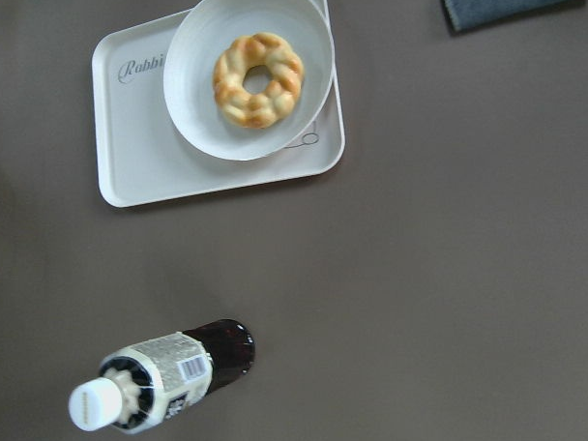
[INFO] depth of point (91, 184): 57 centimetres.
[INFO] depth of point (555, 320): 40 centimetres.
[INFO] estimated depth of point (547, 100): 41 centimetres.
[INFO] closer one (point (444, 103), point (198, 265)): Point (444, 103).
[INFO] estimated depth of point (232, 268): 50 centimetres.
